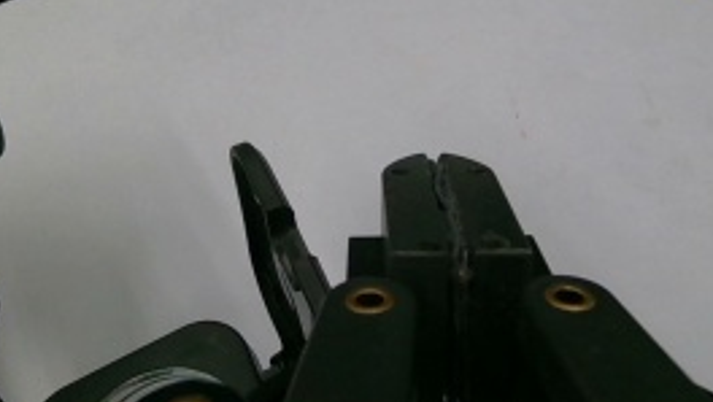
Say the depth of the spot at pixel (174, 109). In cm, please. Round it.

Somewhere near 37 cm.

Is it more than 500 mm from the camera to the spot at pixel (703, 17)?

no

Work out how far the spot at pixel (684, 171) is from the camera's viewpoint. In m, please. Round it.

The spot at pixel (684, 171) sits about 0.30 m away.

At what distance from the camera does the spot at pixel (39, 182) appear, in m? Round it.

0.35 m or so.

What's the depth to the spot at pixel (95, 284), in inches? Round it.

Roughly 12 in from the viewpoint.

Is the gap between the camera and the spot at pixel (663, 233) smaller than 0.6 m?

yes

